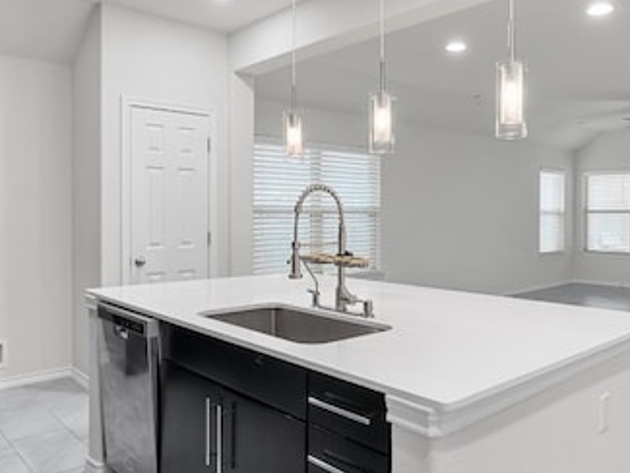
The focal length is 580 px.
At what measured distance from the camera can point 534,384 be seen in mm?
1502

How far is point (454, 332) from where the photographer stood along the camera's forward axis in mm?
1939

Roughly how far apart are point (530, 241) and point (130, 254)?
6.79m

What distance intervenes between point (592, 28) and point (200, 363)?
3989 mm

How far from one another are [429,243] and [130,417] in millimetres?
5447

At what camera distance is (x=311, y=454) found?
1.65 m

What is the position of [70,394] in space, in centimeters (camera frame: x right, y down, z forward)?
(-173, 112, 432)

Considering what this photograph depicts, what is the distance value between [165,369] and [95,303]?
30.0 inches

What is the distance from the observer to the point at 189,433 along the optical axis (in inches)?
88.2

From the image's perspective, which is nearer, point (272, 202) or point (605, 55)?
point (605, 55)

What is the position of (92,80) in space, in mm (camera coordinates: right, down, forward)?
(-1596, -1135, 4257)

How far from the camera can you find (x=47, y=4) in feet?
13.3

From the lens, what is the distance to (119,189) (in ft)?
13.7

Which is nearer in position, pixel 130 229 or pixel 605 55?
pixel 130 229

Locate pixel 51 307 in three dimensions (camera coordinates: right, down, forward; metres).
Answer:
(-2.04, 0.54, 4.69)

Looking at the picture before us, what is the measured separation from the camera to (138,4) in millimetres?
4089

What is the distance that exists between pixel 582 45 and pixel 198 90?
3.27 m

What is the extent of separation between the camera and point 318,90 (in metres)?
5.86

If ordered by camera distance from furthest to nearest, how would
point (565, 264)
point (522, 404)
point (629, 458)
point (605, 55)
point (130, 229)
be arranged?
point (565, 264) → point (605, 55) → point (130, 229) → point (629, 458) → point (522, 404)

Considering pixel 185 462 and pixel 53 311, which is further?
pixel 53 311

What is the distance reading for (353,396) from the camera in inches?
58.9

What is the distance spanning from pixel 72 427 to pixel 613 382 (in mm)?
3139

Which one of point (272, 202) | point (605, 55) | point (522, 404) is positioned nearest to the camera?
point (522, 404)
